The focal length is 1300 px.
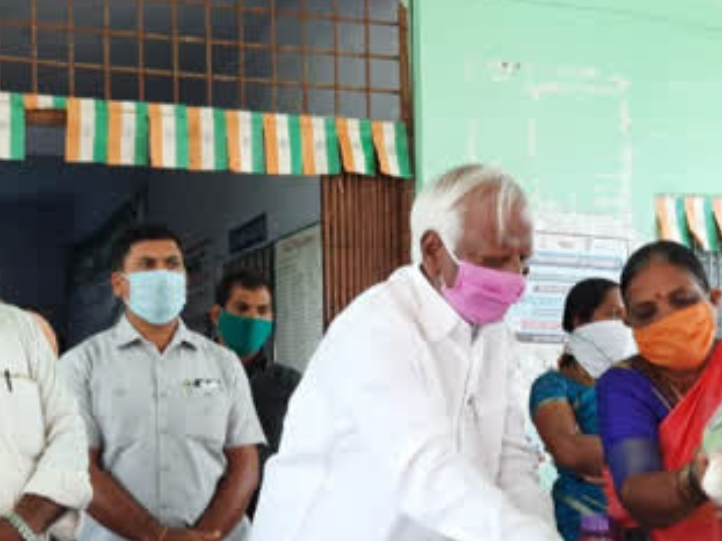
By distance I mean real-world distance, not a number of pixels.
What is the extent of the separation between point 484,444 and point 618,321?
1735mm

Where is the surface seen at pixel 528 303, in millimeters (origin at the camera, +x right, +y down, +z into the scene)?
(729, 144, 5654)

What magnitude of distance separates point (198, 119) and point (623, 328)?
1983 mm

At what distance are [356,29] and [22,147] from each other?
1.70m

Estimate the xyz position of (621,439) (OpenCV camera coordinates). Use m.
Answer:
(0.56, 0.36, 2.77)

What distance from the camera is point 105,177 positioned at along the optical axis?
10.4 metres

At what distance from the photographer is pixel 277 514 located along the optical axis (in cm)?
252

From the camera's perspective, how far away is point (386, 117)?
5727 mm

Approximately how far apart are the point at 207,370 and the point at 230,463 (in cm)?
31

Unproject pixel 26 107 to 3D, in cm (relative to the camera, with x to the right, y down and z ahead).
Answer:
(-127, -61, 502)

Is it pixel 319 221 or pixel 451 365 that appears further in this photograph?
pixel 319 221

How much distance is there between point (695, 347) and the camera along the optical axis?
2.80 metres

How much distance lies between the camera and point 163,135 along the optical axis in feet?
16.9

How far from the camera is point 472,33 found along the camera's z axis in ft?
18.8

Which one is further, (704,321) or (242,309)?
(242,309)

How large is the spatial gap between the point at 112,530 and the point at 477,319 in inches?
72.2

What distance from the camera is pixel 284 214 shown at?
6419 millimetres

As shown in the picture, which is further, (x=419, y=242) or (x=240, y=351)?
(x=240, y=351)

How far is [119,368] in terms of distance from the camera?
4.08m

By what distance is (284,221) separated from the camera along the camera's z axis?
641cm

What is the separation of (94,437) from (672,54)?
3545 millimetres

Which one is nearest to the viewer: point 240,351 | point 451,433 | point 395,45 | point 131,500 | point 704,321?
point 451,433

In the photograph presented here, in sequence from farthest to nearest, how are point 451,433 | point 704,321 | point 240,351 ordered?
1. point 240,351
2. point 704,321
3. point 451,433
